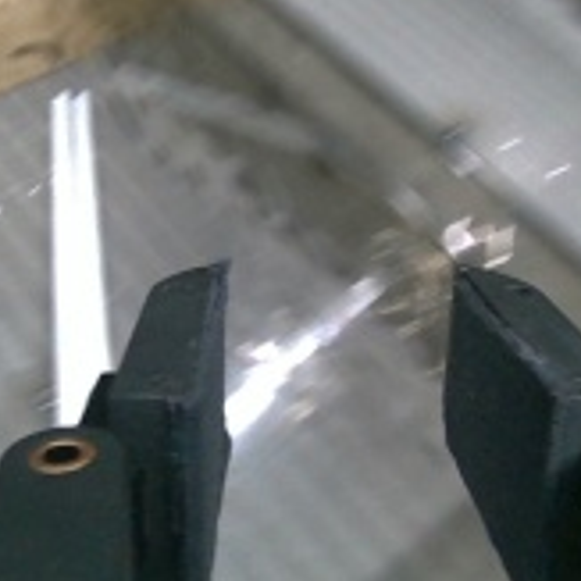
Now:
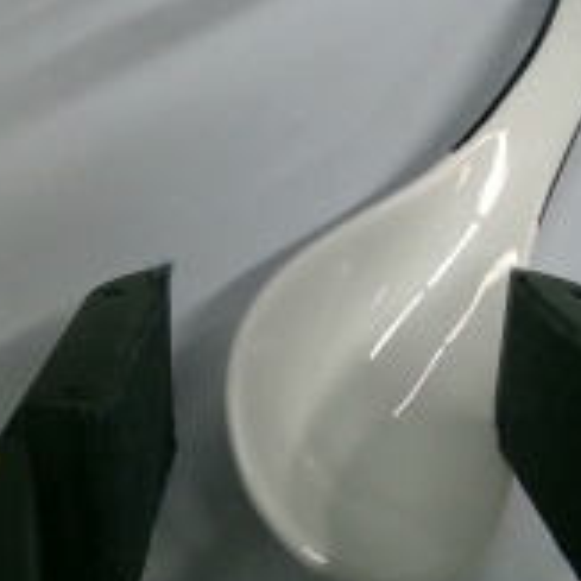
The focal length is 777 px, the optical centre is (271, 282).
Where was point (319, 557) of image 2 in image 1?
out of view
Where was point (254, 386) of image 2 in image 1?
out of view
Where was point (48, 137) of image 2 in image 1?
out of view
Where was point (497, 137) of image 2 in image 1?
out of view
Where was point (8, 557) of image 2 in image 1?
on the gripper
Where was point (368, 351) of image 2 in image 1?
out of view
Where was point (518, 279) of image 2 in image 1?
on the gripper
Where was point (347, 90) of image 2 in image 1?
out of view
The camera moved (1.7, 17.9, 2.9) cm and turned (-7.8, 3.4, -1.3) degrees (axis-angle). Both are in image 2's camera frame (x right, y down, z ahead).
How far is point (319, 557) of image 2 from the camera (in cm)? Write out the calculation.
In image 1: out of view, so can't triangulate
Depth ≈ 10.1 cm
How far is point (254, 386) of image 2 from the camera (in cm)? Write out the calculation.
In image 1: out of view, so can't triangulate
Depth ≈ 9.4 cm
